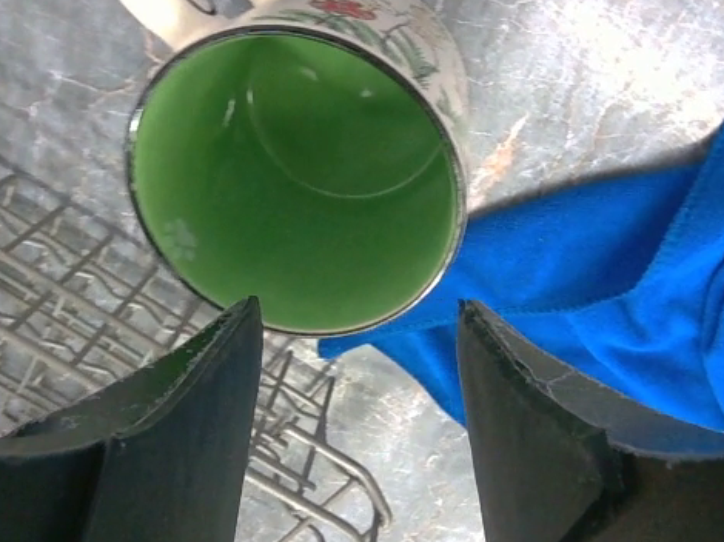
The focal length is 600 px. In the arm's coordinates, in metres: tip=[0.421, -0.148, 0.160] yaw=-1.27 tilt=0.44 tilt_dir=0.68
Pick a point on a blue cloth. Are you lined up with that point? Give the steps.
Blue cloth: pixel (675, 282)
Spot straight below the gripper: (412, 149)
Gap right in the image ~ 0.124 m
Gap up in the image ~ -0.055 m
Image right, in the arm's axes = (cos(yaw), sin(yaw)) = (cos(-1.27), sin(-1.27)) = (0.296, -0.955)
Image up, in the arm's axes = (-sin(yaw), cos(yaw)) = (0.955, 0.296)
Move = gap right * image right + gap up * image up = 0.124 * (0.296, -0.955) + (-0.055) * (0.955, 0.296) = (-0.016, -0.135) m
New position = tip + move = (0.421, -0.148) + (-0.016, -0.135) = (0.405, -0.283) m
Length of the move = sqrt((-0.016)**2 + (-0.135)**2) = 0.136 m
Lined up (within 0.02 m)? 0.136 >= 0.02, so no
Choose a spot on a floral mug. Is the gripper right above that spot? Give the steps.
Floral mug: pixel (294, 165)
Spot straight below the gripper: (412, 149)
Gap right in the image ~ -0.054 m
Gap up in the image ~ -0.009 m
Image right, in the arm's axes = (cos(yaw), sin(yaw)) = (cos(-1.27), sin(-1.27)) = (0.296, -0.955)
Image up, in the arm's axes = (-sin(yaw), cos(yaw)) = (0.955, 0.296)
Move = gap right * image right + gap up * image up = -0.054 * (0.296, -0.955) + (-0.009) * (0.955, 0.296) = (-0.025, 0.049) m
New position = tip + move = (0.421, -0.148) + (-0.025, 0.049) = (0.396, -0.099) m
Length of the move = sqrt((-0.025)**2 + 0.049**2) = 0.055 m
Lined up (within 0.02 m)? 0.055 >= 0.02, so no
